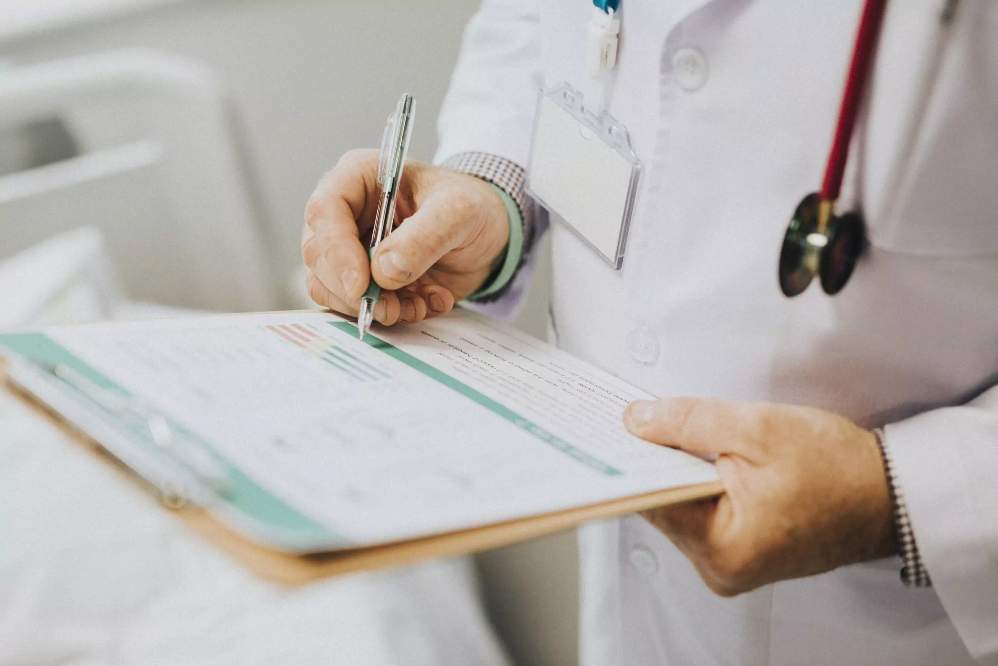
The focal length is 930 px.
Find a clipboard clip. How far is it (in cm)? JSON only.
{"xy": [155, 433], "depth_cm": 37.8}
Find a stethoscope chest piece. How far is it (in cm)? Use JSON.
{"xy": [820, 247], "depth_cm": 43.5}
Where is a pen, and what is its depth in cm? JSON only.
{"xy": [387, 196], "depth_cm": 53.8}
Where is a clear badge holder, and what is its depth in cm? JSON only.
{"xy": [584, 171], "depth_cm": 55.1}
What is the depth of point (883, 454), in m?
0.446
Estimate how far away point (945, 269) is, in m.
0.444
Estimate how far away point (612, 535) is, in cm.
64.5
